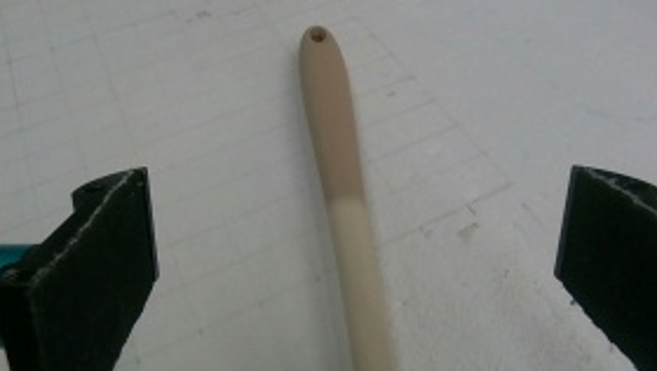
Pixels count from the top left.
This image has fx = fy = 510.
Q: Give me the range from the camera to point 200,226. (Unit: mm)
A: Approximately 213 millimeters.
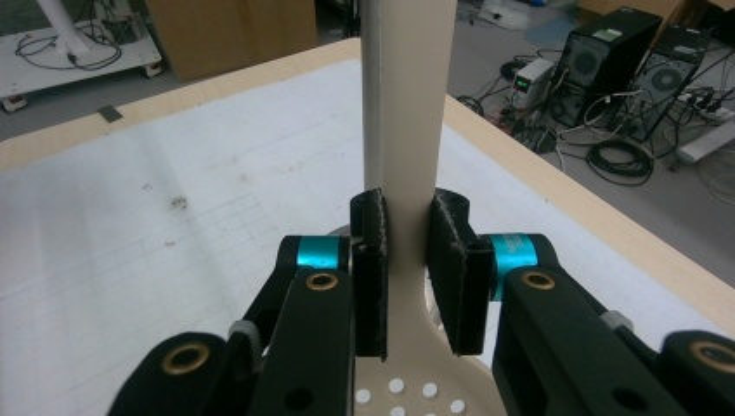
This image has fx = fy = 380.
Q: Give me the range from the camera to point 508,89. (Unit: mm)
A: Approximately 1762 millimeters.
